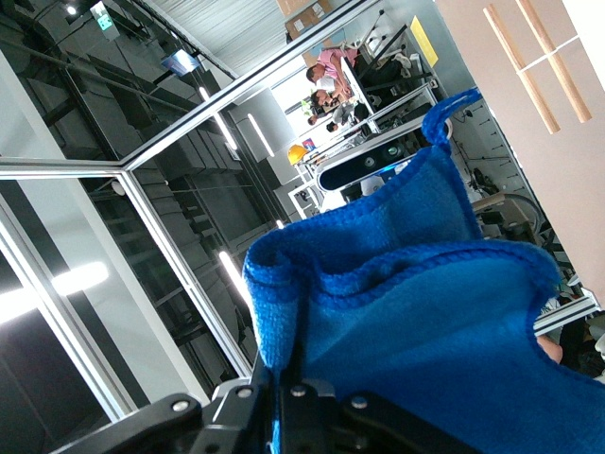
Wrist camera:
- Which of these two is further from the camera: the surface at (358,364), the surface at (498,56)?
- The surface at (498,56).
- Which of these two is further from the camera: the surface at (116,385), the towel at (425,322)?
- The surface at (116,385).
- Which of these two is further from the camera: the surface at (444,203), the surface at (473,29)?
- The surface at (473,29).
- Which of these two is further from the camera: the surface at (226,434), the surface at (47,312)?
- The surface at (47,312).
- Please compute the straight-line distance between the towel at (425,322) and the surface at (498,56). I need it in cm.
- 95.5 cm.
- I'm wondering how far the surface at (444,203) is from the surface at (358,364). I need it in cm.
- 7.2 cm.
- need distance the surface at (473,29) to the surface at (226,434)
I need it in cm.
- 110.5 cm.
